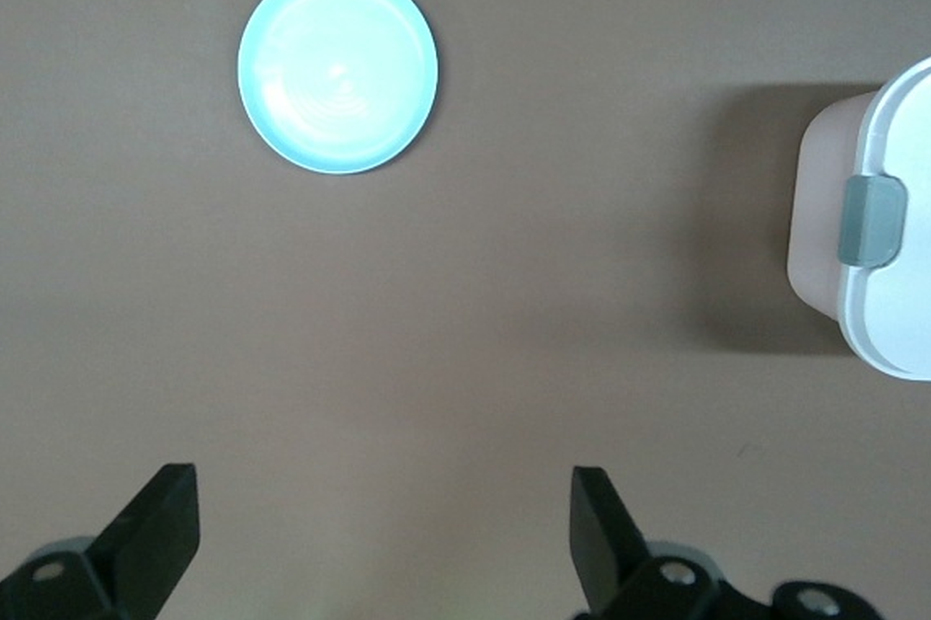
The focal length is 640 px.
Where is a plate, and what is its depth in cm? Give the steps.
Location: (337, 64)
Edges: (239, 70), (436, 70)
Apparent size = 436 − 239 = 197 px
Physical size ≈ 18.4 cm
Depth = focal length × physical size ÷ apparent size = 640 × 18.4 ÷ 197 = 59.8 cm
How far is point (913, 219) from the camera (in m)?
0.444
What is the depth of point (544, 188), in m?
0.606
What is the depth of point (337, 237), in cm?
62.3
